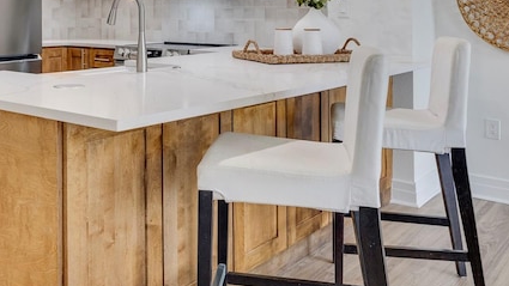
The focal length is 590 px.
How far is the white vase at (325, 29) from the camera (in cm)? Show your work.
Edge pixels: (292, 39), (344, 40)
Real size ≈ 26.0 cm
Size in pixels = √((344 - 292)² + (40 - 39)²) = 52 px
Depth = focal length · real size / size in pixels = 590 · 26.0 / 52 = 295.0 cm
